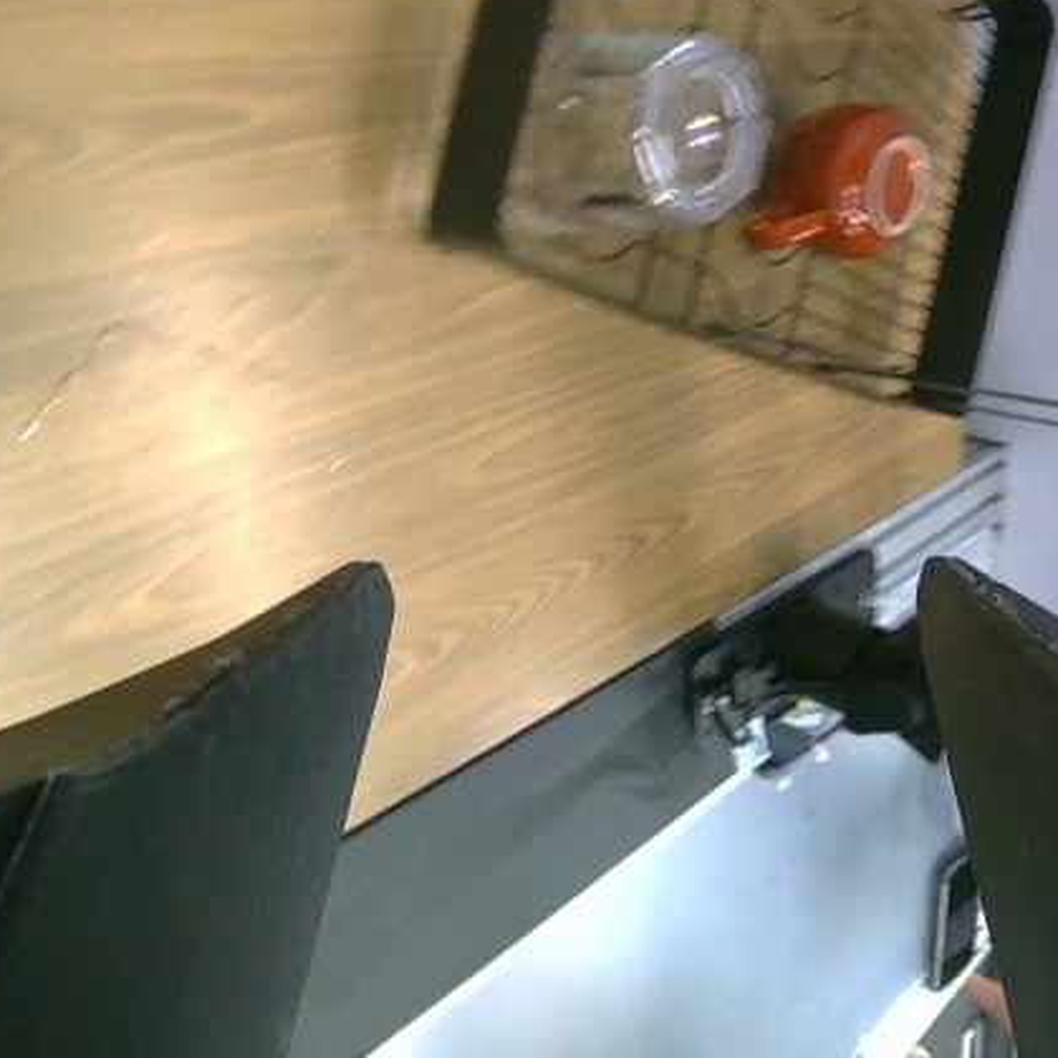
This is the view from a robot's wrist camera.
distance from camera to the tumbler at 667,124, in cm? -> Looks like 36.1 centimetres.
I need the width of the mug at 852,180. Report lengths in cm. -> I'd put it at 8.3 centimetres.
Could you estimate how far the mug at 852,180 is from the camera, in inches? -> Estimated at 19.8 inches.
